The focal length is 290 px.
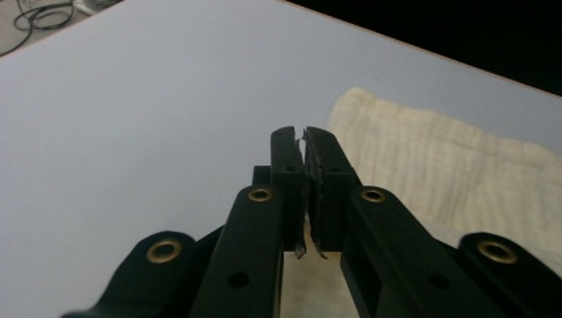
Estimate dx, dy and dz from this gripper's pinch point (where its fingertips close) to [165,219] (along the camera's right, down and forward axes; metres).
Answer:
(-0.077, 0.033, 0.055)

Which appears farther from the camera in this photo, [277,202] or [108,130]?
[108,130]

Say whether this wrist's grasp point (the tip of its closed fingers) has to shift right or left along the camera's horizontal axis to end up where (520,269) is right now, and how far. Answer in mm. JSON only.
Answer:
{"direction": "right", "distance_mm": 34}

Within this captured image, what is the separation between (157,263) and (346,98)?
0.201 meters

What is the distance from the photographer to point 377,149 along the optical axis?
0.200m

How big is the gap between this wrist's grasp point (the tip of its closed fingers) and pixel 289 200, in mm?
29

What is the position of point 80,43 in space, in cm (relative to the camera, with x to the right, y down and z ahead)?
(-18.3, -10.6, 26.0)

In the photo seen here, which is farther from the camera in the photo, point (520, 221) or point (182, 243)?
point (520, 221)

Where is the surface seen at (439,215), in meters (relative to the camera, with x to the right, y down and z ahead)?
(0.095, 0.034, 0.171)

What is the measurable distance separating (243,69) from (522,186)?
220 mm

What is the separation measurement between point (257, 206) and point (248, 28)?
25.4 centimetres

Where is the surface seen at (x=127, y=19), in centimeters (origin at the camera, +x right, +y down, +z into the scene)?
(-15.2, -13.9, 28.4)

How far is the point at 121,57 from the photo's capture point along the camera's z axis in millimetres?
250

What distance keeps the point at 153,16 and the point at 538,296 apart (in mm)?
339

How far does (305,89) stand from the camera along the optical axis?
0.234 metres

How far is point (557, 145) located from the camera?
208mm

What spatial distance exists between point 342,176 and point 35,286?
6.50 inches

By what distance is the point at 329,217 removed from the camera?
84 millimetres

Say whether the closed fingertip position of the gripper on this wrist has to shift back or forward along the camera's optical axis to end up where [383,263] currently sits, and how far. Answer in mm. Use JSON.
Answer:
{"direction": "back", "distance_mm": 55}

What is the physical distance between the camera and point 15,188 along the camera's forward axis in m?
0.175

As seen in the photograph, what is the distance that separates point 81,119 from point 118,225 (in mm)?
96

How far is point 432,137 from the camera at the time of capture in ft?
0.683

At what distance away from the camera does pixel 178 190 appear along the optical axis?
17.8 centimetres

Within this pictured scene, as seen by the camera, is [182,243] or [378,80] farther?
[378,80]

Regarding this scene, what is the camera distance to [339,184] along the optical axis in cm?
8.2

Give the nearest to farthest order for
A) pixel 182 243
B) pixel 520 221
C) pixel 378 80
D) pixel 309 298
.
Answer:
pixel 182 243 < pixel 309 298 < pixel 520 221 < pixel 378 80

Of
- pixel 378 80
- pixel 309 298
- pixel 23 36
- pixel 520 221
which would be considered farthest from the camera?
pixel 23 36
